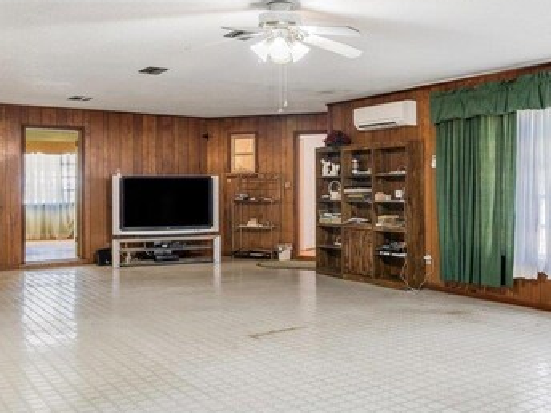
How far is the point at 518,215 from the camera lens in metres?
6.56

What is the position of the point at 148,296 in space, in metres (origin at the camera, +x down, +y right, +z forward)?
(1.00, -1.40, 7.21)

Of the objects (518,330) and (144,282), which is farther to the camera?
(144,282)

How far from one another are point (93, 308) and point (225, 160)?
204 inches

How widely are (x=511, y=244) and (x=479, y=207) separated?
0.57 metres

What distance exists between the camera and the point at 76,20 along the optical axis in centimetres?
494

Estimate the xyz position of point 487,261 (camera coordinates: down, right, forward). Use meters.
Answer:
(0.59, 2.27, 6.82)

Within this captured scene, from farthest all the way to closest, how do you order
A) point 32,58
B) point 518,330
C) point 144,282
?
point 144,282 > point 32,58 > point 518,330

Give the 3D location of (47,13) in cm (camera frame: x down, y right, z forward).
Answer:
(-137, -162, 476)

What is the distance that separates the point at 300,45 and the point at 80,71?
11.0 feet

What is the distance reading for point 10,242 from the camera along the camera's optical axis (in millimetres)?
9749

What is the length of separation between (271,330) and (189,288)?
2.54 metres

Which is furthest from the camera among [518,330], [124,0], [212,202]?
[212,202]

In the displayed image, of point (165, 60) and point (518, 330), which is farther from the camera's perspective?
point (165, 60)

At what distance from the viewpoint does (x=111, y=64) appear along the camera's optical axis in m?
6.70

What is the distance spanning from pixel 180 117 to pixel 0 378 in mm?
7462

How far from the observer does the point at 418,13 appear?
15.4ft

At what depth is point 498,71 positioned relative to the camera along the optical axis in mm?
6786

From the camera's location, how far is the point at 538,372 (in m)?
4.12

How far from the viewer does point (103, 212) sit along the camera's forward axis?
10.5 meters

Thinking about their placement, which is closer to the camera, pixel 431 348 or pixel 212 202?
pixel 431 348

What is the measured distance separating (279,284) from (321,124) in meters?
3.62

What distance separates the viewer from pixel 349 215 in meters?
8.75
